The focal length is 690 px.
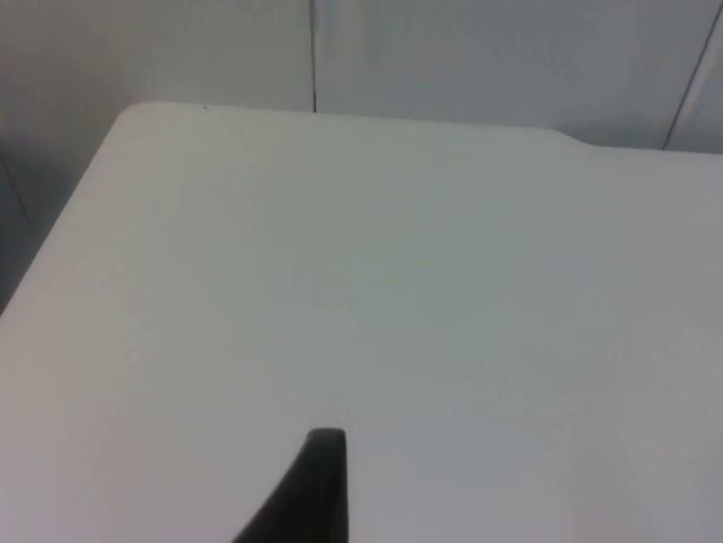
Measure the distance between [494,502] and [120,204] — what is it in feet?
1.44

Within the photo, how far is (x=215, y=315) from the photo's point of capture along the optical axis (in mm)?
573

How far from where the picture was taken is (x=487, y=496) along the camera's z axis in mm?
473

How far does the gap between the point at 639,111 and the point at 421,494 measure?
50.7 centimetres

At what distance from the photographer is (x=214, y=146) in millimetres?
736

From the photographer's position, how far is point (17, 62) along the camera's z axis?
2.501ft

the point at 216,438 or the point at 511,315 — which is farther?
the point at 511,315

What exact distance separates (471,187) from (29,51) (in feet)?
1.62

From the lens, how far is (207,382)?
0.53 meters

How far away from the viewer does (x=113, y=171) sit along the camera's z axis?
0.70 m

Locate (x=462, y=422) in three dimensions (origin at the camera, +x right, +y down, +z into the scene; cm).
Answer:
(7.1, 10.2, 51.2)

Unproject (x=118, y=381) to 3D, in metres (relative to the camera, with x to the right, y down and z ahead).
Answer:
(-0.186, 0.073, 0.523)

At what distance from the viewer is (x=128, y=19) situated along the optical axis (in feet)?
2.35

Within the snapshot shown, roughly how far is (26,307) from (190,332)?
13.8cm

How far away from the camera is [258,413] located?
20.06 inches

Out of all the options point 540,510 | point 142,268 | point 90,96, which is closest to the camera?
point 540,510

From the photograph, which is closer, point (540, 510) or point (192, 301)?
point (540, 510)

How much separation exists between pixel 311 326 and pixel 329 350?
2.9 cm

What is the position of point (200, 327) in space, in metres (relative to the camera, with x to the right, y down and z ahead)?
(-0.134, 0.035, 0.564)

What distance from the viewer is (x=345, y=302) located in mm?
589

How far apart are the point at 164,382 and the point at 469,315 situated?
0.825 ft

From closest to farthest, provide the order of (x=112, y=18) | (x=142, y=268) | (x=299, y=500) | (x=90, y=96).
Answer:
1. (x=299, y=500)
2. (x=142, y=268)
3. (x=112, y=18)
4. (x=90, y=96)

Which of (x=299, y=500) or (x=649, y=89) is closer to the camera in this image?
(x=299, y=500)
